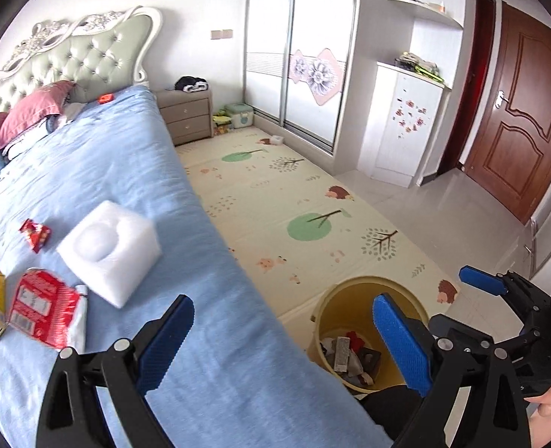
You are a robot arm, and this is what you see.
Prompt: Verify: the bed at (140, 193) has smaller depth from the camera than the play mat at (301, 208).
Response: Yes.

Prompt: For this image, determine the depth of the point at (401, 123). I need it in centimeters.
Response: Around 108.4 cm.

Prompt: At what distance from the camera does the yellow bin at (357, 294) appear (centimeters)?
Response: Around 53.5 cm.

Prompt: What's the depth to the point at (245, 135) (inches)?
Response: Around 69.2 in.

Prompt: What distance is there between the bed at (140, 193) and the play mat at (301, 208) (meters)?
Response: Around 0.859 m.

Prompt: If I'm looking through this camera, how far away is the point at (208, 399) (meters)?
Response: Around 0.124 m.

